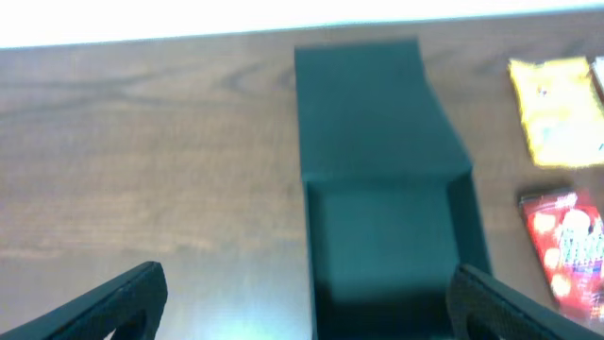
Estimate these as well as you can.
Is the box at (394,227) positioned on the right or on the left of the red packet, as seen in the image?
A. right
B. left
Answer:
B
Assess: does a 95 millimetres forward motion of the gripper take the fingertips past the red packet?
A. Yes
B. No
Answer:
B
